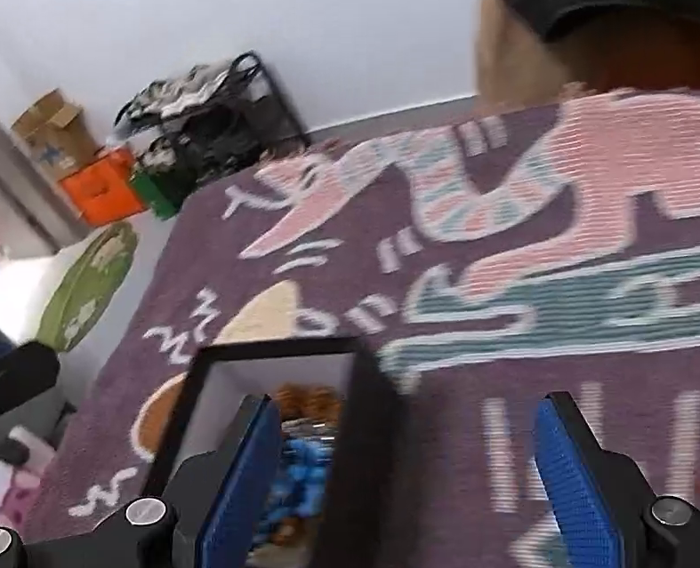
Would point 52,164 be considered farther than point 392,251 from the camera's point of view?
Yes

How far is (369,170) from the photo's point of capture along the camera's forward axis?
426mm

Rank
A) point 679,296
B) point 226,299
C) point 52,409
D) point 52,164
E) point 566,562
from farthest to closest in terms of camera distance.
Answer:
point 52,164
point 52,409
point 226,299
point 679,296
point 566,562

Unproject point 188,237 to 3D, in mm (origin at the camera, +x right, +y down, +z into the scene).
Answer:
(-150, -42, 492)

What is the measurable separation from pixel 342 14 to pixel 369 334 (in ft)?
5.031

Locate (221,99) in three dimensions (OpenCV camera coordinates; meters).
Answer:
(-0.439, -0.614, 1.736)

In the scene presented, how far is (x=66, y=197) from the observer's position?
253.8 centimetres

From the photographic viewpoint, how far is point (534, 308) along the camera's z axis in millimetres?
289

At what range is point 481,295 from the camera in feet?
1.022

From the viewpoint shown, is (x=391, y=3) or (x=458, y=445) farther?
(x=391, y=3)

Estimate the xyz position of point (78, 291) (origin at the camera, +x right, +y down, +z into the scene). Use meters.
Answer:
(-1.229, 0.039, 2.265)

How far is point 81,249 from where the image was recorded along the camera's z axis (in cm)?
254.5

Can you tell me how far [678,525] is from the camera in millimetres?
61

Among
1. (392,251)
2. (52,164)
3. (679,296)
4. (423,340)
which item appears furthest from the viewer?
(52,164)

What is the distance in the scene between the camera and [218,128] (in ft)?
6.076

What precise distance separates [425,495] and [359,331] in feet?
0.390

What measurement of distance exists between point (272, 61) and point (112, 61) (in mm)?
723

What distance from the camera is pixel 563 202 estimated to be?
0.329 meters

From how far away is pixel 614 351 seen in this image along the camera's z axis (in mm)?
249

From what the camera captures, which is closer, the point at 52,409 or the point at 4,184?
the point at 52,409

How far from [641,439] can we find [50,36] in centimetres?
245.9

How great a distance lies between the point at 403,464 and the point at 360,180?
240mm

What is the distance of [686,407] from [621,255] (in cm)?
10.3
